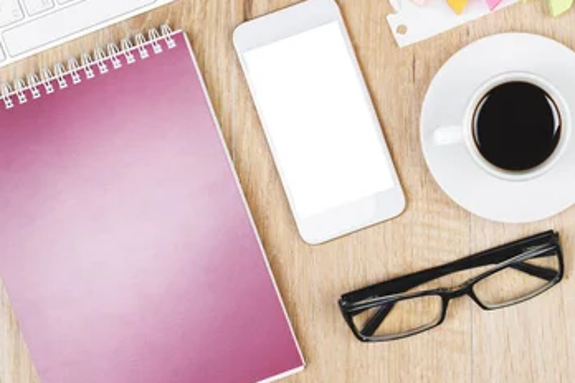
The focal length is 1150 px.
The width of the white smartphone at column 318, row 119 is 6 cm.
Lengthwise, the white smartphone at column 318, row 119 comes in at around 14 cm.
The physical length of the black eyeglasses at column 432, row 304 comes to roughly 13 cm.
